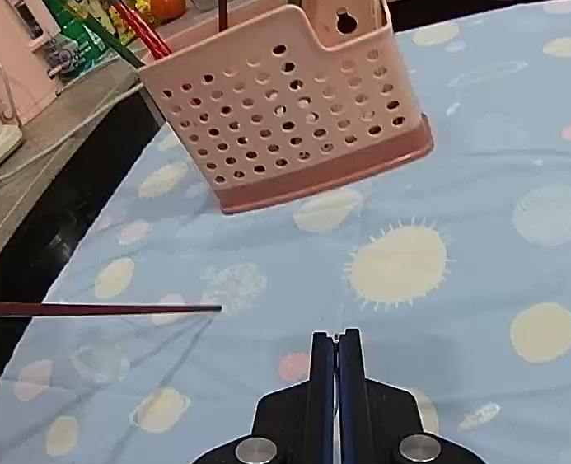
From where the picture was taken, the pink perforated utensil holder near (298, 105) is about 35.6 cm away.
Comparing the surface at (315, 431) and the surface at (21, 276), the more distant object is the surface at (21, 276).
Between the surface at (19, 347) and the surface at (568, 136), the more distant from the lens is the surface at (19, 347).
The depth of the surface at (49, 144) exceeds that of the surface at (432, 252) by 31.4 cm.
Seen from the camera, the surface at (447, 313) lies at a depth of 26.6 cm.
